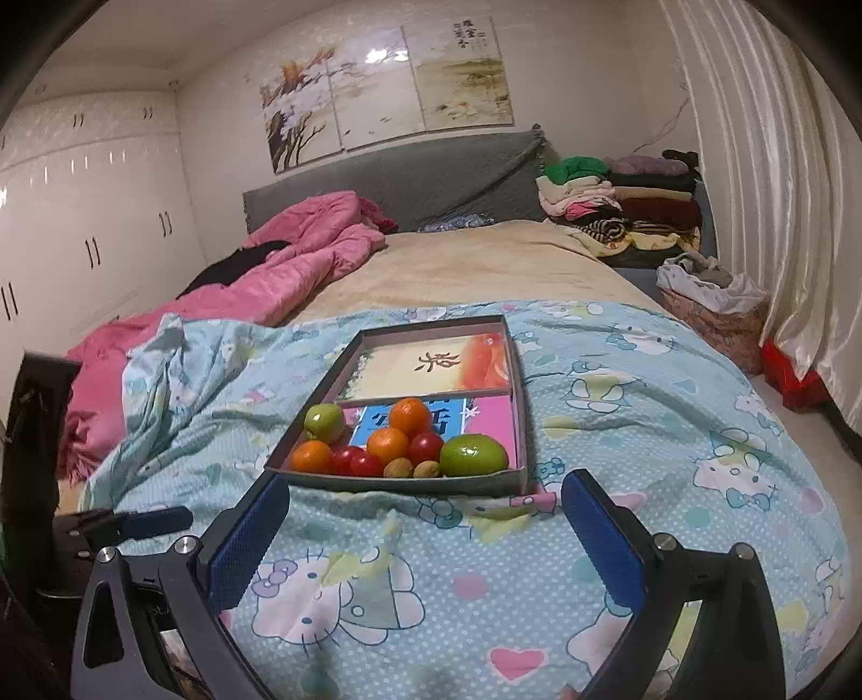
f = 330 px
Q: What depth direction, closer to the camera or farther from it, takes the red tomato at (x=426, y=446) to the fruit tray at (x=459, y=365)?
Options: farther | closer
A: farther
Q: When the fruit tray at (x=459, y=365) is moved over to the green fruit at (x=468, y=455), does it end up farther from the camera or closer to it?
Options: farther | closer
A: closer
